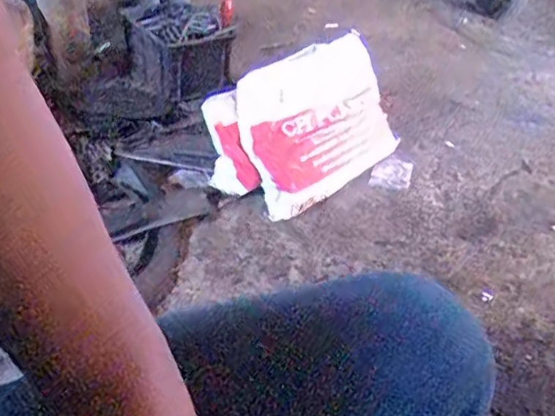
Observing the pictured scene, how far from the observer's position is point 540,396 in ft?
3.08

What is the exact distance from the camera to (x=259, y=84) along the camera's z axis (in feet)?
4.40

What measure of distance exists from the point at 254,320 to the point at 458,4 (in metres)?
1.86

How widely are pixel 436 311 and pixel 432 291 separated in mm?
42

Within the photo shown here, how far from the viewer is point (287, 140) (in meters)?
1.23

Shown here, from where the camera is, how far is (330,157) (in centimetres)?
127.6

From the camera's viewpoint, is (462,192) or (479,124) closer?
(462,192)

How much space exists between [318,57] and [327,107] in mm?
167

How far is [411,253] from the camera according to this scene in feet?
3.81

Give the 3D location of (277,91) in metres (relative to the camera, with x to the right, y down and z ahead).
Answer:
(-0.001, -0.268, 1.335)

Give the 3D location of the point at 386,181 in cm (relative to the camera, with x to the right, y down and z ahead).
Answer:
(26.1, -6.4, 138.0)

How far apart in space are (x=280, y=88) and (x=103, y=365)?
1.11 meters

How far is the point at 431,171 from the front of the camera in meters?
1.46

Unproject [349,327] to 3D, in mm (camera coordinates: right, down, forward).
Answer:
(129, 212, 1033)

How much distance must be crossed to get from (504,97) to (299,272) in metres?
1.04

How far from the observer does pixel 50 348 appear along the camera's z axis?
31.4cm

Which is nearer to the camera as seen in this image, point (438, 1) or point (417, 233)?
point (417, 233)

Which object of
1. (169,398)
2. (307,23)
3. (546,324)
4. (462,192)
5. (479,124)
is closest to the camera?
(169,398)

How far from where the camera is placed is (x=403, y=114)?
1678 millimetres

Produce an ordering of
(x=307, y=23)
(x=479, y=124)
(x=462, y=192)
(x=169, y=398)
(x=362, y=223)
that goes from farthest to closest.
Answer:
(x=307, y=23) > (x=479, y=124) > (x=462, y=192) > (x=362, y=223) > (x=169, y=398)

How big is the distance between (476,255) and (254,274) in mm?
470

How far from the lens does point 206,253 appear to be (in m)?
1.13
